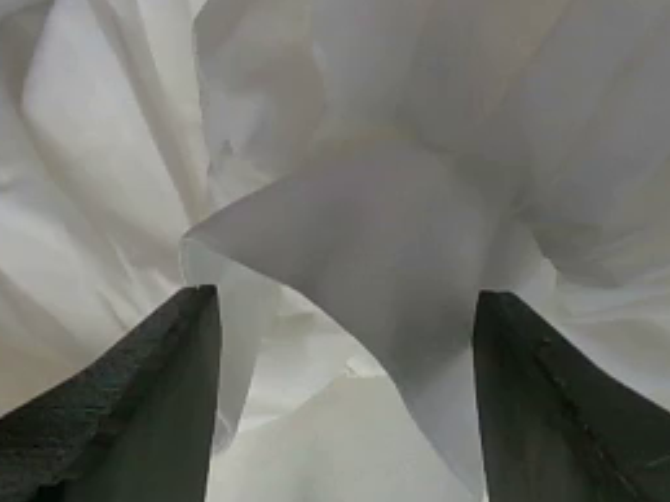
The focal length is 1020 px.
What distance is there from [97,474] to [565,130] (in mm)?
126

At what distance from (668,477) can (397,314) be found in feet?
0.271

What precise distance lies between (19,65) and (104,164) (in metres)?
0.033

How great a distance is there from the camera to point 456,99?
193 mm

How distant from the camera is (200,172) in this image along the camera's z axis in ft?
0.755

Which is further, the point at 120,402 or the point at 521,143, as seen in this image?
the point at 521,143

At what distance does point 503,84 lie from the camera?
0.633 feet

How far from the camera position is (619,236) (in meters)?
0.194

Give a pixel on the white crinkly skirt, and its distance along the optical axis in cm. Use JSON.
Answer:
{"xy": [619, 11], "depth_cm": 18.8}

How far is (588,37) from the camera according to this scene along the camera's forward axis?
0.616 ft

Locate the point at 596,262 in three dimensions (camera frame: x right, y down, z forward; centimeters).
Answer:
(5.1, 0.2, 19.5)

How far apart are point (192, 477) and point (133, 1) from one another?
0.421 feet

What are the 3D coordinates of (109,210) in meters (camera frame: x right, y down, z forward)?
(-0.052, -0.009, 0.236)

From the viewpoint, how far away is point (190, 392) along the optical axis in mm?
130

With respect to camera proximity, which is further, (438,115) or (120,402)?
(438,115)

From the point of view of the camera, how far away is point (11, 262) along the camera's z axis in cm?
24.3

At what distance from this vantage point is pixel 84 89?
0.758 ft
